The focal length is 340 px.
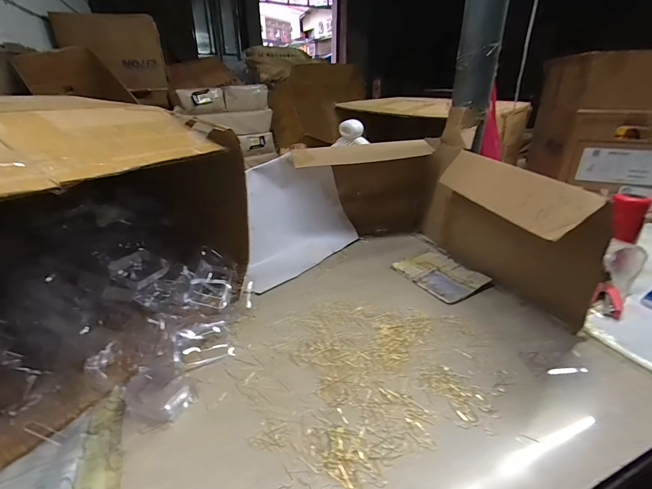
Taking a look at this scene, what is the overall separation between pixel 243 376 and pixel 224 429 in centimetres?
9.1

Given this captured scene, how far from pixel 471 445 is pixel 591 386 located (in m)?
0.224

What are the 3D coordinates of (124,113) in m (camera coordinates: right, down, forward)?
(-0.353, -0.228, 0.587)

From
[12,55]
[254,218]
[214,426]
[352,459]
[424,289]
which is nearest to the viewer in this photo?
[352,459]

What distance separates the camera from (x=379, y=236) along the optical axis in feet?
3.347

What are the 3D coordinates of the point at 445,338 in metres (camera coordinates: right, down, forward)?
(0.213, 0.168, 0.600)

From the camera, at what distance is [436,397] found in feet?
1.593

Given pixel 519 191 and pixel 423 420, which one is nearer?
pixel 423 420

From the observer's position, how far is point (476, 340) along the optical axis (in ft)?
1.943

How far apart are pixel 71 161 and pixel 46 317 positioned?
22.8 centimetres

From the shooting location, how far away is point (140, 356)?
540 millimetres

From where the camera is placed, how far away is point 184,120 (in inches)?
25.39

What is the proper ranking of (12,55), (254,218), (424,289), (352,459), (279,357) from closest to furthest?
(352,459) < (279,357) < (424,289) < (254,218) < (12,55)

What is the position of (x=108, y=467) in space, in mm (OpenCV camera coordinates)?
(-263, 270, 407)

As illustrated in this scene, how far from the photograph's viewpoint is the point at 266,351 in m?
0.575

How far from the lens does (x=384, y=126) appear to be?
193.3 cm

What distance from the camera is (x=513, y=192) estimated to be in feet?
1.934

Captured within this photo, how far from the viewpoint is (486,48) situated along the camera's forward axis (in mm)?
772

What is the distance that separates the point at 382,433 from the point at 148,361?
377mm

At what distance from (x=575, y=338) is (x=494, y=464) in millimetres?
331

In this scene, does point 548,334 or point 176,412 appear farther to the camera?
point 548,334

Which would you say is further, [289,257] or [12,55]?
[12,55]

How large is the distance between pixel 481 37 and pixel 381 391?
0.784m
